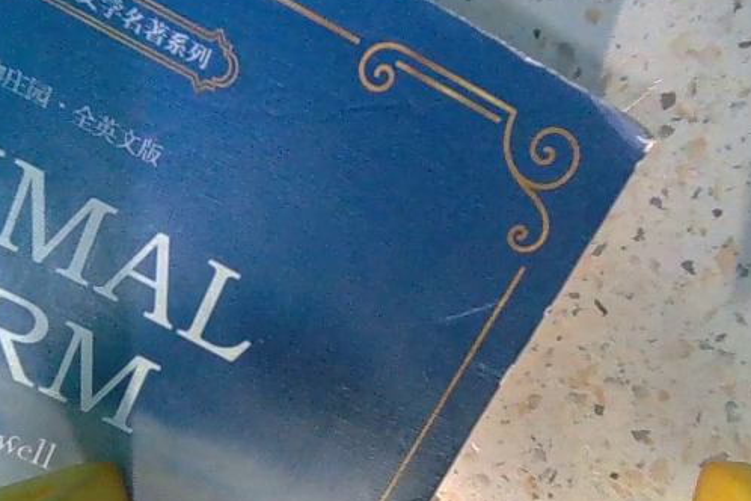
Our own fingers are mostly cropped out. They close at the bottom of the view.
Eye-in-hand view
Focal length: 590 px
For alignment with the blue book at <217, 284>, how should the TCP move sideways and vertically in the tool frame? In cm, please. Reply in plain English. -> About 2.7 centimetres left and 3.4 centimetres up.
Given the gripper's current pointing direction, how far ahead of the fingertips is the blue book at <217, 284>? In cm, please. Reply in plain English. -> Roughly 0.6 centimetres ahead of the tips.
